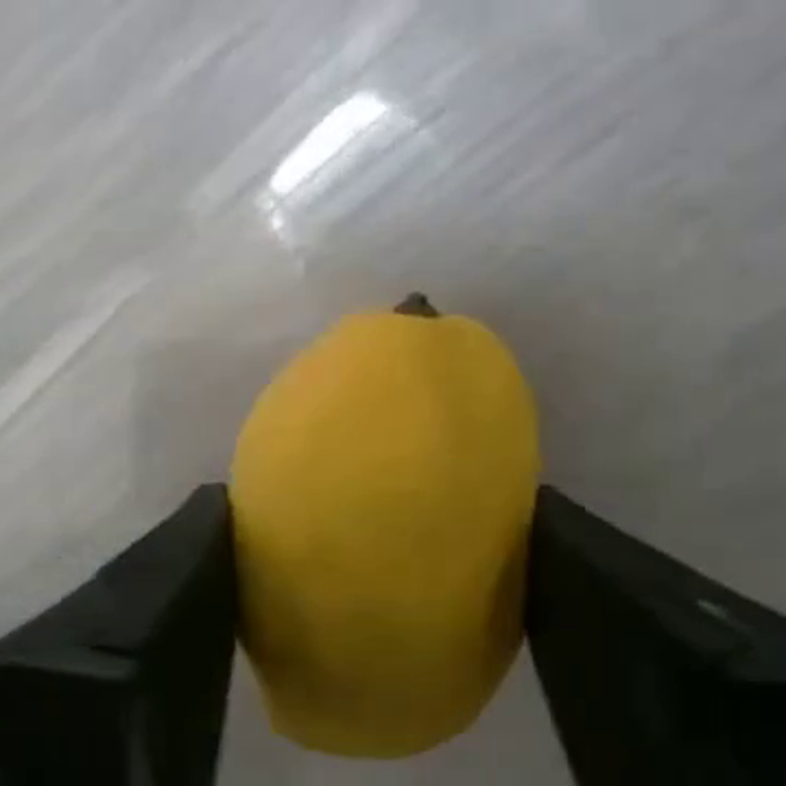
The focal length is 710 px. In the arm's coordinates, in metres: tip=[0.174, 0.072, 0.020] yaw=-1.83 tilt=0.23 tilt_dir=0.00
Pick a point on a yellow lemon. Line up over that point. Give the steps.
Yellow lemon: at (383, 522)
Going straight down, the gripper lands at: (377, 522)
Offset right in the picture ≈ 0.000 m
Offset up in the picture ≈ 0.006 m
Picture right, in the arm's axes = (cos(yaw), sin(yaw)) = (cos(-1.83), sin(-1.83)) = (-0.256, -0.967)
Picture up, in the arm's axes = (-sin(yaw), cos(yaw)) = (0.967, -0.256)
Move = offset right * picture right + offset up * picture up = 0.000 * (-0.256, -0.967) + 0.006 * (0.967, -0.256) = (0.006, -0.002) m
Goal = tip + move = (0.174, 0.072) + (0.006, -0.002) = (0.180, 0.070) m
Distance to move = sqrt(0.006^2 + (-0.002)^2) = 0.006 m
Already lined up (within 0.02 m)? 0.006 < 0.02, so yes
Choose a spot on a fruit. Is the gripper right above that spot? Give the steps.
Fruit: at (263, 546)
Going straight down, the gripper lands at: (377, 522)
Offset right in the picture ≈ -0.015 m
Offset up in the picture ≈ 0.002 m
Picture right, in the arm's axes = (cos(yaw), sin(yaw)) = (cos(-1.83), sin(-1.83)) = (-0.256, -0.967)
Picture up, in the arm's axes = (-sin(yaw), cos(yaw)) = (0.967, -0.256)
Move = offset right * picture right + offset up * picture up = -0.015 * (-0.256, -0.967) + 0.002 * (0.967, -0.256) = (0.006, 0.014) m
Goal = tip + move = (0.174, 0.072) + (0.006, 0.014) = (0.180, 0.086) m
Distance to move = sqrt(0.006^2 + 0.014^2) = 0.015 m
Lined up (within 0.02 m)? 0.015 < 0.02, so yes
